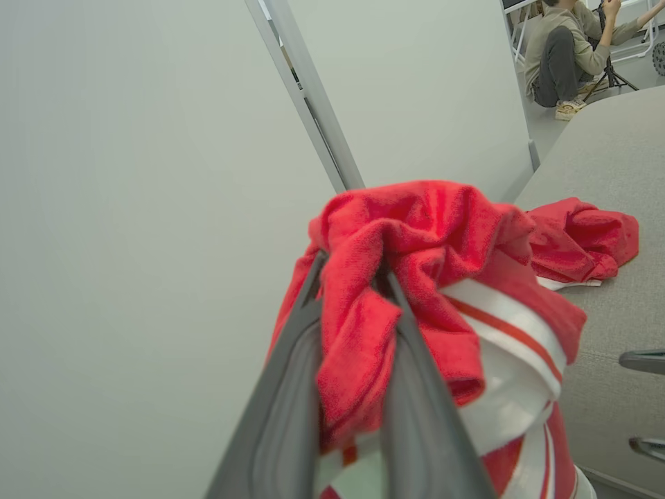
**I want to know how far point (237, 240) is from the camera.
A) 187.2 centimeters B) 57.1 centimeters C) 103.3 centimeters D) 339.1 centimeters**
B

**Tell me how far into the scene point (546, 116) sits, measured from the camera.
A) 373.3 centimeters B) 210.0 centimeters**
B

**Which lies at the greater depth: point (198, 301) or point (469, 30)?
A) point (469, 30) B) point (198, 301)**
A

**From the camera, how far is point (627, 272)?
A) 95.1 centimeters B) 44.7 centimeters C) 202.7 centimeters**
B

